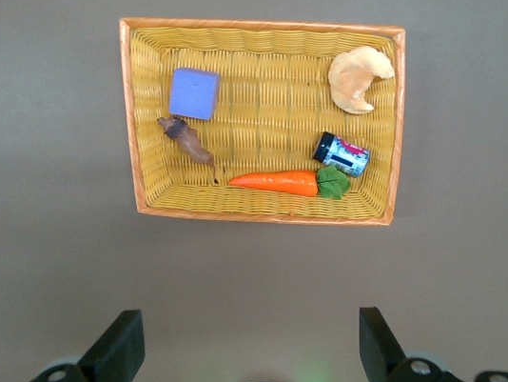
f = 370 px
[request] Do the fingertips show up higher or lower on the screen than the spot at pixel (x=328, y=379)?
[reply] Higher.
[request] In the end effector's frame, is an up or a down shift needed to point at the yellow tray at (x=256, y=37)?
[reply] Up.
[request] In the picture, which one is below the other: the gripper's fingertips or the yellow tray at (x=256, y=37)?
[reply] The gripper's fingertips.
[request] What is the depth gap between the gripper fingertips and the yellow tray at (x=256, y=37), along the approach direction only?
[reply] Around 15.1 in.
